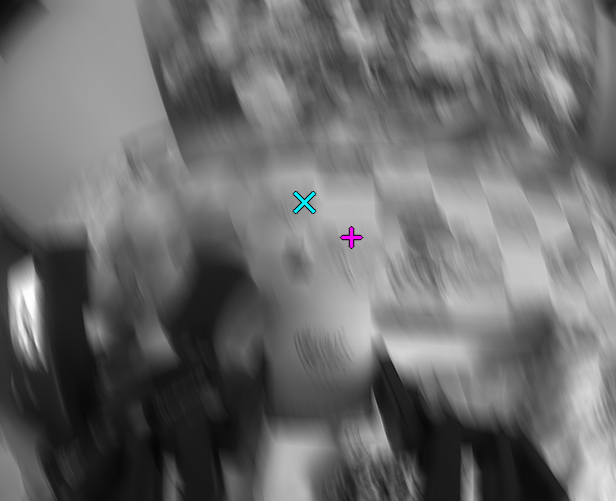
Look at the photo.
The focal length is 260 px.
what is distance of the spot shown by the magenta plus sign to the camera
The camera is separated from the spot shown by the magenta plus sign by 0.260 metres.
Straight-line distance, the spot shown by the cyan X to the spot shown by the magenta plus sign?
The straight-line distance between the spot shown by the cyan X and the spot shown by the magenta plus sign is 0.070 metres.
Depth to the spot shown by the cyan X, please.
The spot shown by the cyan X is at a depth of 0.294 metres.
